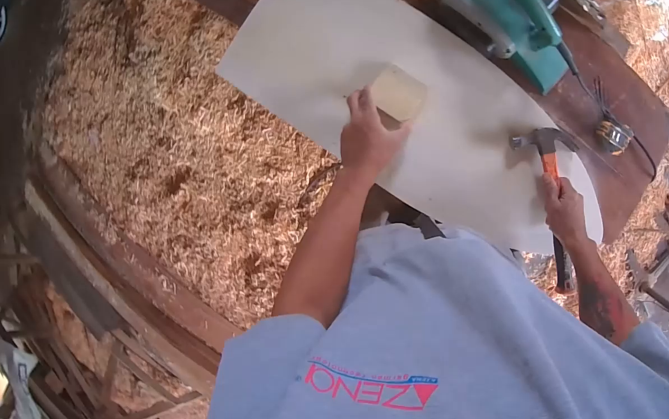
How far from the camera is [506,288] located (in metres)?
0.309

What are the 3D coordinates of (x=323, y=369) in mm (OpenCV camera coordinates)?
(-14, 134, 268)

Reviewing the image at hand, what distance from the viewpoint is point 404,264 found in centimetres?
43.3

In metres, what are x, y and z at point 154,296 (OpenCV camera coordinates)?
(-0.931, 0.454, 1.555)

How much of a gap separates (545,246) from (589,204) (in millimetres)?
128

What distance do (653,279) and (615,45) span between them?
139.2 centimetres

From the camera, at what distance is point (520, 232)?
57.7 cm

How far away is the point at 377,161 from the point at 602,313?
41.7cm

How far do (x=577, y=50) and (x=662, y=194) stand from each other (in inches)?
47.27

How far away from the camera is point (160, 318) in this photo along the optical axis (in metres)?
1.584

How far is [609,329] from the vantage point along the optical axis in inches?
13.86

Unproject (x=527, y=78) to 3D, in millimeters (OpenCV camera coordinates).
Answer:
(340, -231, 515)

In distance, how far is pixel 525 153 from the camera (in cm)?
54.7

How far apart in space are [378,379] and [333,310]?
0.491 feet

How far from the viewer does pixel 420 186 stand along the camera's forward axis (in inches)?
23.98

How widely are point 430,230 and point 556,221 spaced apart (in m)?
0.216

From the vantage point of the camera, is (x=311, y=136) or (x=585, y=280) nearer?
(x=585, y=280)

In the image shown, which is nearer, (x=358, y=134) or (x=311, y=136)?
(x=358, y=134)

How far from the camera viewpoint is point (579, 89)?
0.507 meters

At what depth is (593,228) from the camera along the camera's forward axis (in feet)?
1.800
